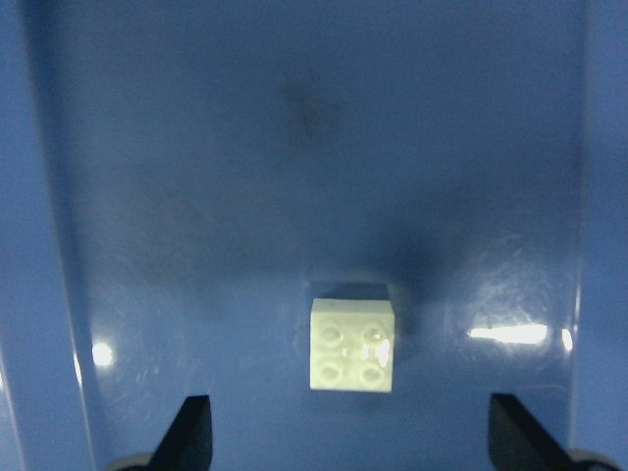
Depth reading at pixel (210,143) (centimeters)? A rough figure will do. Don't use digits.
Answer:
twenty centimetres
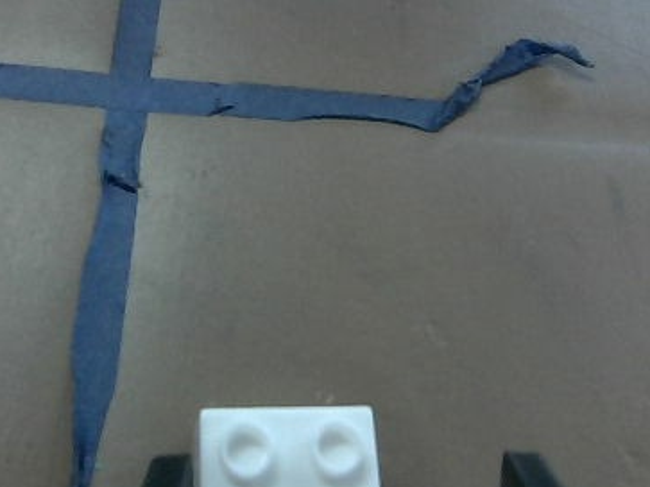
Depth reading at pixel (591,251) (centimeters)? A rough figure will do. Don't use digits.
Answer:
twenty centimetres
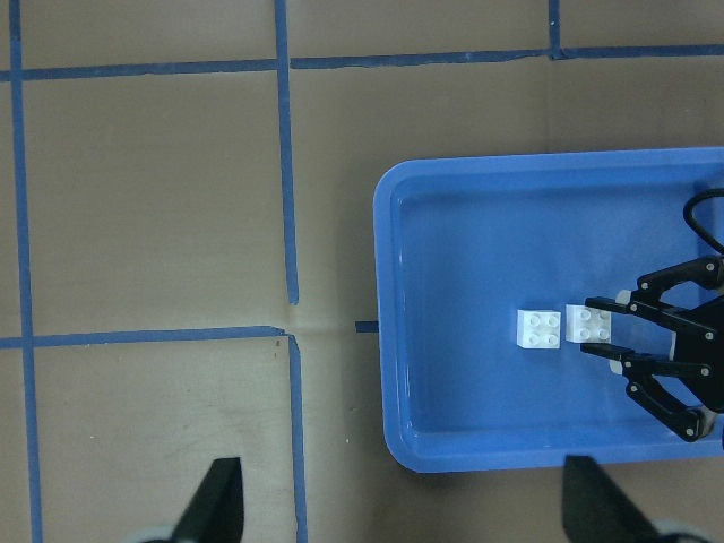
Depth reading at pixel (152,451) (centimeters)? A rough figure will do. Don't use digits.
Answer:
forty-seven centimetres
